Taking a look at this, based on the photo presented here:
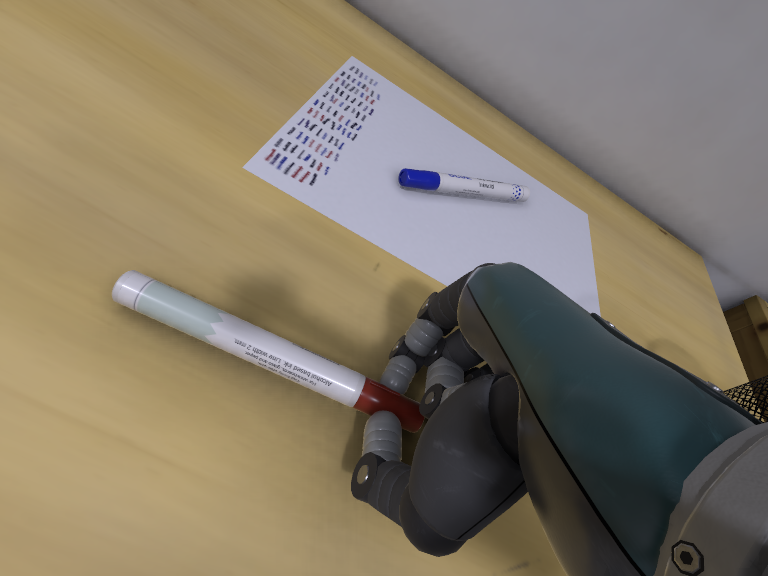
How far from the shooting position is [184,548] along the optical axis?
0.134 m

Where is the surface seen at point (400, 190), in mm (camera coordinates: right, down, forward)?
(13, -75, 294)

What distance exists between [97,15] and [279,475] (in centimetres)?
30.3

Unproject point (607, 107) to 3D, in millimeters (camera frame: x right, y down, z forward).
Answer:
(250, -202, 430)

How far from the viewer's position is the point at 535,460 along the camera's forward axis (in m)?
0.077

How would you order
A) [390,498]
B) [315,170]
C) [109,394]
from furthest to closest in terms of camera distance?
[315,170]
[109,394]
[390,498]

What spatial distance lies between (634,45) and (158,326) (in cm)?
48.7

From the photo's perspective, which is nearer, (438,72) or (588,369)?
(588,369)

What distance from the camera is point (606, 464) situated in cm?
6.6

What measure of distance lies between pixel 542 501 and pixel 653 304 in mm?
389

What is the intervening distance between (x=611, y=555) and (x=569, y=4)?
0.474 metres

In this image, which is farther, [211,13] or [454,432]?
[211,13]

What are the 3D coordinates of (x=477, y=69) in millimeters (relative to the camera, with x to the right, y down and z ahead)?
(107, -251, 442)

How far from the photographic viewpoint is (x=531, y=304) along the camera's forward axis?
0.350ft

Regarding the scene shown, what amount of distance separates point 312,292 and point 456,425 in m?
0.132

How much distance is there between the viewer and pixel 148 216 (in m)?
0.191

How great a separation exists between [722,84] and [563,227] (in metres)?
0.217

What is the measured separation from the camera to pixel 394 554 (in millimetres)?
162

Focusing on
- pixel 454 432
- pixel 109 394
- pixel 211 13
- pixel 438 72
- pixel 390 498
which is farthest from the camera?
pixel 438 72

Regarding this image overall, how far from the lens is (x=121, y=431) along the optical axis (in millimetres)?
142

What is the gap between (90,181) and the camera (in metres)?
0.187

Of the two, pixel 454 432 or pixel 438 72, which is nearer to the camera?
pixel 454 432

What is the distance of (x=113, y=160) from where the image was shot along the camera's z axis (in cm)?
19.9
